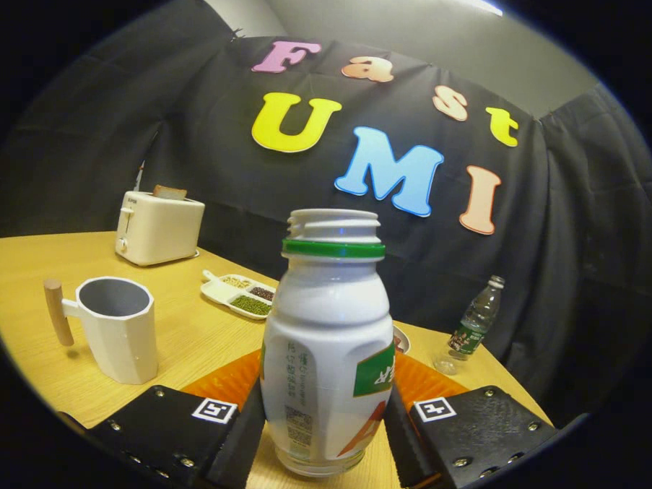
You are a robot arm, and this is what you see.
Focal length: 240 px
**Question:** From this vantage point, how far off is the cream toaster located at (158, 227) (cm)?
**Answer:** 44.6 cm

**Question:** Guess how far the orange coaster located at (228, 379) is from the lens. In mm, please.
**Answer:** 90 mm

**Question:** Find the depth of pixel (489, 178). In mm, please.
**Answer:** 757 mm

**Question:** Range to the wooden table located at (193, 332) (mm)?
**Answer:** 278 mm

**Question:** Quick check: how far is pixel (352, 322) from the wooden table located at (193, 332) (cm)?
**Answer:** 30.6 cm

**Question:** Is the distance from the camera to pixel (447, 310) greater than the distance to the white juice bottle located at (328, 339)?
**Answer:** yep

